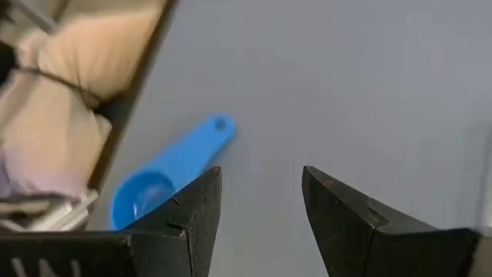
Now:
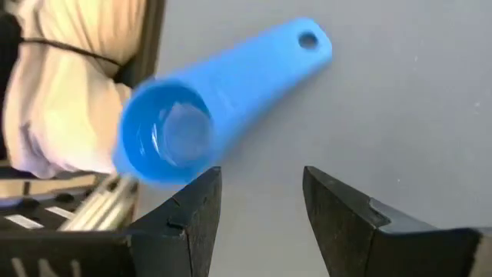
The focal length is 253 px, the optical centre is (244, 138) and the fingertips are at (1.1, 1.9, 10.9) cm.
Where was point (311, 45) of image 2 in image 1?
[222, 127]
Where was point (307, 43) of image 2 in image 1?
[219, 127]
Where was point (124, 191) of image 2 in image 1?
[84, 209]
